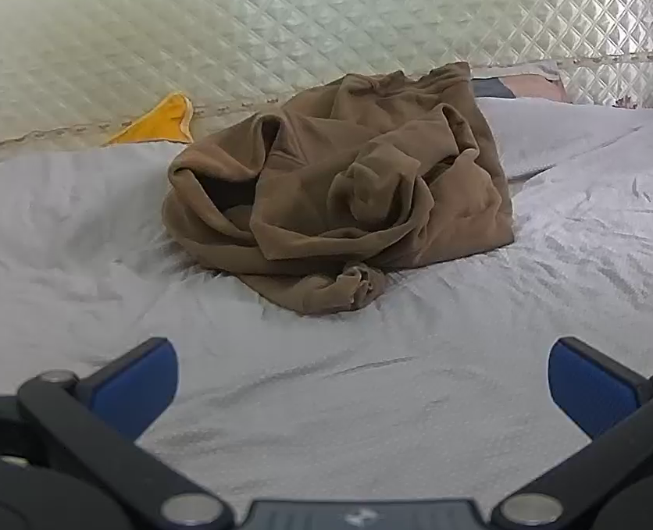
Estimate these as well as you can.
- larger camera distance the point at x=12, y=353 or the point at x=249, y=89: The point at x=249, y=89.
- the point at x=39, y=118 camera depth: 1.25m.
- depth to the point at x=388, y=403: 0.53m.
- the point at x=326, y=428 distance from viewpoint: 0.51m.
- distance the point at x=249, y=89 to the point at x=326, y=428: 0.95m.
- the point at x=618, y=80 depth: 1.32m.
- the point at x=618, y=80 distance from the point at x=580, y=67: 0.12m.
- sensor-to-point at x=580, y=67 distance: 1.30m.
